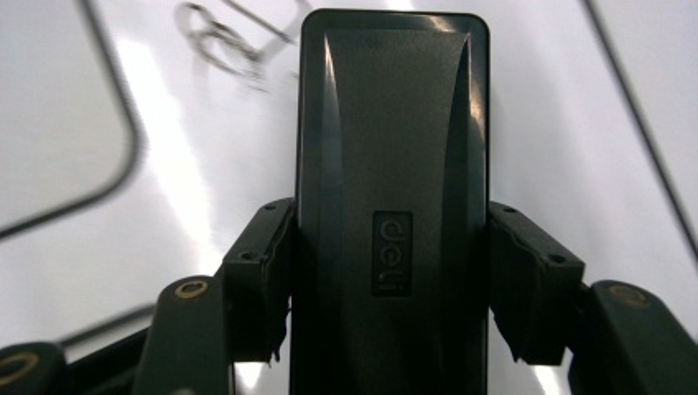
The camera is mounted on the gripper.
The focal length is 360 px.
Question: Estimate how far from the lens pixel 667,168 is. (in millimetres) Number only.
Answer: 127

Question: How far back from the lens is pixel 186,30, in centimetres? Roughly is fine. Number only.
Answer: 12

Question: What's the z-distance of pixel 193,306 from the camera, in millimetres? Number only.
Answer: 56

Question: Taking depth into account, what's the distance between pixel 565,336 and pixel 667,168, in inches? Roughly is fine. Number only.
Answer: 4

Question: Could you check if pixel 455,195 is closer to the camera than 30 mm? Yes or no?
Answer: No

